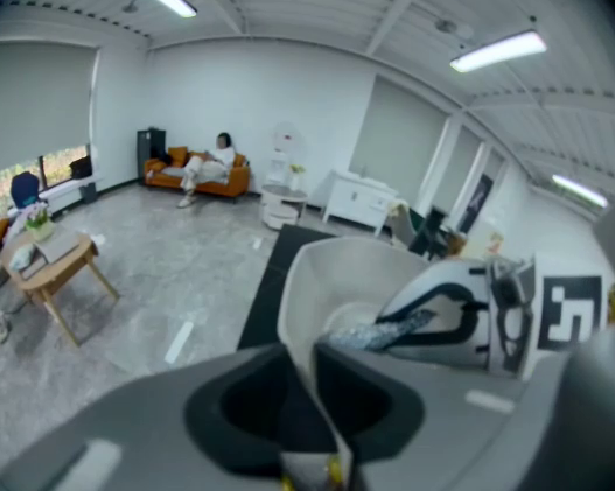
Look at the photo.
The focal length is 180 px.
1. For this photo, is pixel column 353, row 177 or pixel column 231, row 296 closer to the camera? Use a full sentence.
Of pixel column 353, row 177 and pixel column 231, row 296, nearest the camera position is pixel column 231, row 296.
2. For pixel column 212, row 313 and the orange sofa at column 237, row 182, whose distance to the camera is larger? Use a full sentence.
For pixel column 212, row 313 versus the orange sofa at column 237, row 182, the deeper object is the orange sofa at column 237, row 182.
3. I need to know which of pixel column 254, row 268 and pixel column 288, row 155 is farther from the camera. Use a full sentence.
Between pixel column 288, row 155 and pixel column 254, row 268, the one that lies farther from the camera is pixel column 288, row 155.
